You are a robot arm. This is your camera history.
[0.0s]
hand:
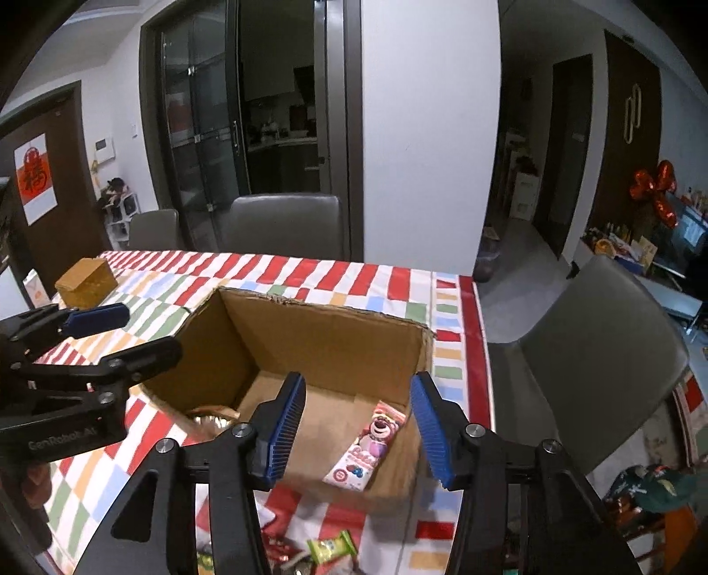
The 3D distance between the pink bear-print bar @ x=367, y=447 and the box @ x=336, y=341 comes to 0.12 meters.
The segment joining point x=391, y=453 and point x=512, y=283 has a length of 1.92 meters.
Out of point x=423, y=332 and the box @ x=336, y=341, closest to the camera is point x=423, y=332.
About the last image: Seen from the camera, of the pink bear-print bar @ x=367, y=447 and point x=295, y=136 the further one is point x=295, y=136.
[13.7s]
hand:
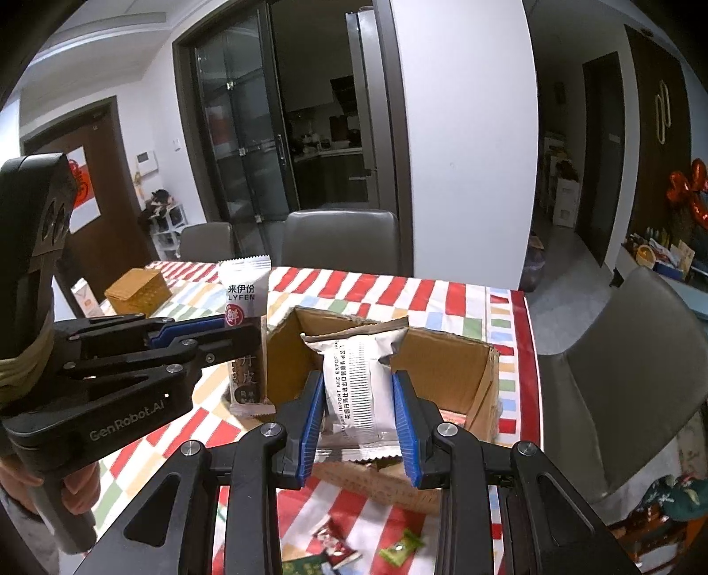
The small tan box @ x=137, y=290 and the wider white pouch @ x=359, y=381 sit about 0.79 meters from each other.
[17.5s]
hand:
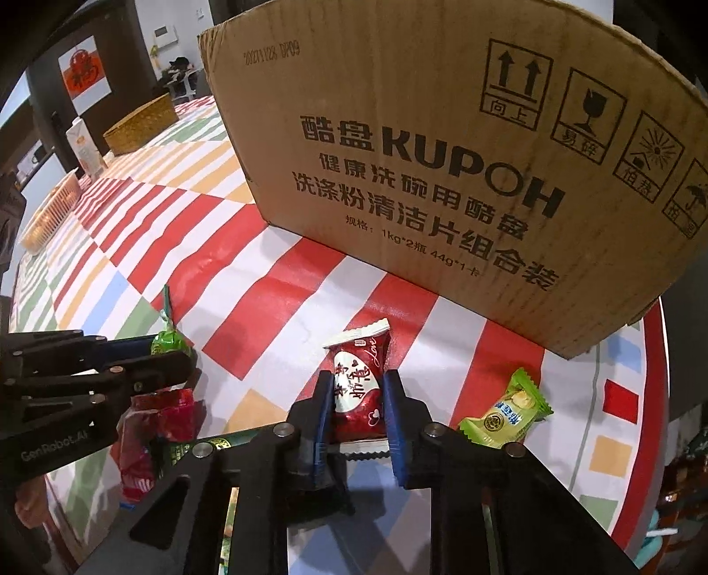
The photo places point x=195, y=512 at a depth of 0.04 meters.
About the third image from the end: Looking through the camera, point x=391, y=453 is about 0.27 meters away.
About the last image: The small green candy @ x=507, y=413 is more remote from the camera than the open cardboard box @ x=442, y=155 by 0.03 meters.
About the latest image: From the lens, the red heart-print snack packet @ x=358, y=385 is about 0.11 meters away.
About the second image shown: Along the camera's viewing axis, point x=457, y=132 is 0.96 meters out.
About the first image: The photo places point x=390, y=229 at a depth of 1.33 meters.
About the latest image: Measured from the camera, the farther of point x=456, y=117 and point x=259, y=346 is point x=259, y=346.
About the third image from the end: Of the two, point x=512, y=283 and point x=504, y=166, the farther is point x=504, y=166.
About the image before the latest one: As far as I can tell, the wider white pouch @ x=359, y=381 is 0.11 meters from the camera.
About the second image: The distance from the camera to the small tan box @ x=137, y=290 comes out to 0.59 meters.
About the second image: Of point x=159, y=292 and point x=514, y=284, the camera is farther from point x=514, y=284.
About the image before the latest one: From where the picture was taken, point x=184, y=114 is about 1.29 meters away.
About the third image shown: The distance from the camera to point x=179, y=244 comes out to 0.20 meters.
